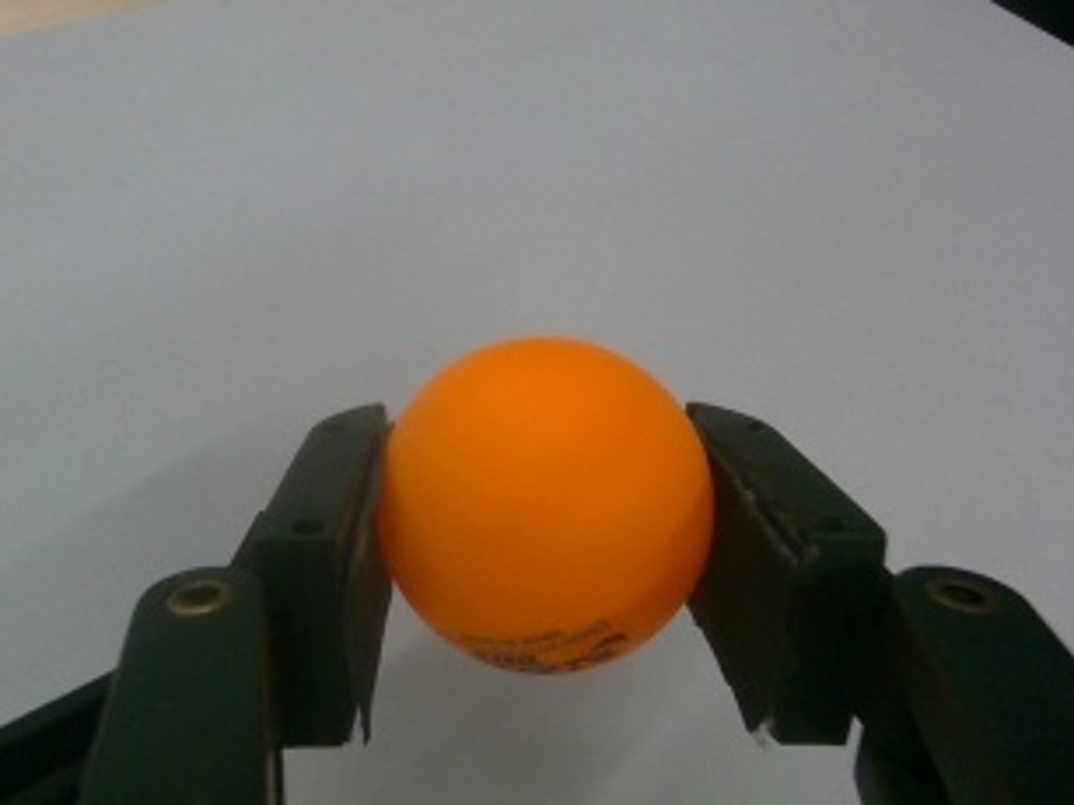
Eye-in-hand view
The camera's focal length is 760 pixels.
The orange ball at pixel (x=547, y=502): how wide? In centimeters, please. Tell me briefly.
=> It's about 3 cm across.
